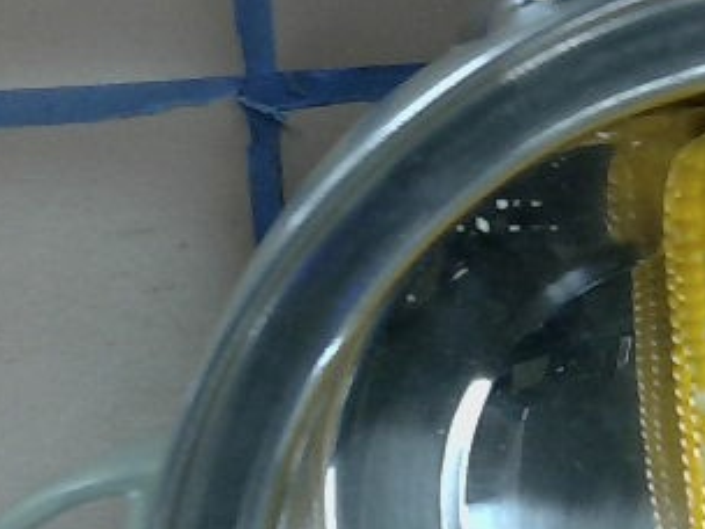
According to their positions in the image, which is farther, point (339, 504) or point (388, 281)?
point (339, 504)

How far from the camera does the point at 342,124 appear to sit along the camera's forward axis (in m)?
0.310

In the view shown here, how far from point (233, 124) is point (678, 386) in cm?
14.9

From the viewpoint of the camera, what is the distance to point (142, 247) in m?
0.317

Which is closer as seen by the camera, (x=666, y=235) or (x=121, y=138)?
(x=666, y=235)

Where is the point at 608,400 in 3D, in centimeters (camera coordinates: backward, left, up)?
(-27.2, -6.6, -3.5)

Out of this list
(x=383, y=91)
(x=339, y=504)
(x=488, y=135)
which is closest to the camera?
(x=488, y=135)

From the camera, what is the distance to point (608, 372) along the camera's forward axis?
270 mm

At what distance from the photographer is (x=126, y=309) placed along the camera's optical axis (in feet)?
1.048

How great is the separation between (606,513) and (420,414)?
0.186 ft

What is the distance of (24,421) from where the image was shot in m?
0.327

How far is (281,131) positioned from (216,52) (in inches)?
1.19

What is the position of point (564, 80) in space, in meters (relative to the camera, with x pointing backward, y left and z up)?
(-0.178, -0.036, 0.031)

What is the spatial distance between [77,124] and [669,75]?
0.191m

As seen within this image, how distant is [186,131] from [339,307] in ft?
0.473

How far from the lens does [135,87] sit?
0.314 meters

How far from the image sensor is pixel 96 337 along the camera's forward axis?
321mm

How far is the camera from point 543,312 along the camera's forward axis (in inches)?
10.54

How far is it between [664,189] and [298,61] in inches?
4.89

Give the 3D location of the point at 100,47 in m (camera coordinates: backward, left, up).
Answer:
(-0.318, 0.071, 0.062)

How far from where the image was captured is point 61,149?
0.318 meters

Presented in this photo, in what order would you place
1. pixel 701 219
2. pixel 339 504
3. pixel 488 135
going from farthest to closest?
pixel 339 504, pixel 701 219, pixel 488 135

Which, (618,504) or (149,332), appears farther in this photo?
(149,332)
